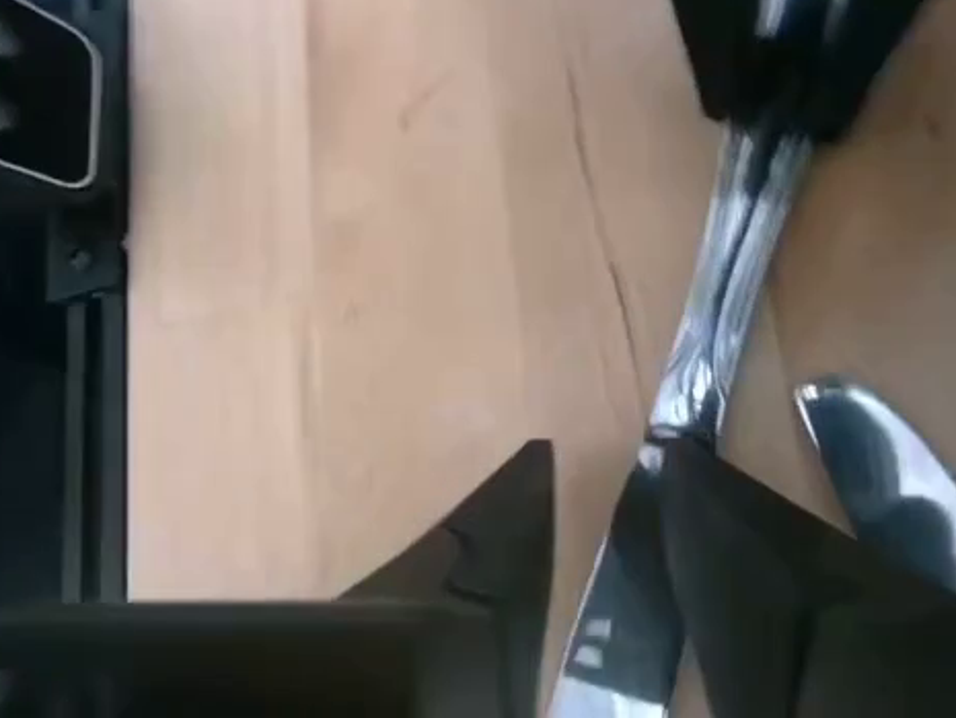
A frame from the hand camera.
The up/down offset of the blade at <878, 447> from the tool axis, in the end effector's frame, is 0.1 in up.
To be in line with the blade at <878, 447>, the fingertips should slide 1.7 in to the right.
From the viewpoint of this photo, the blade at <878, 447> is 4.3 in away.
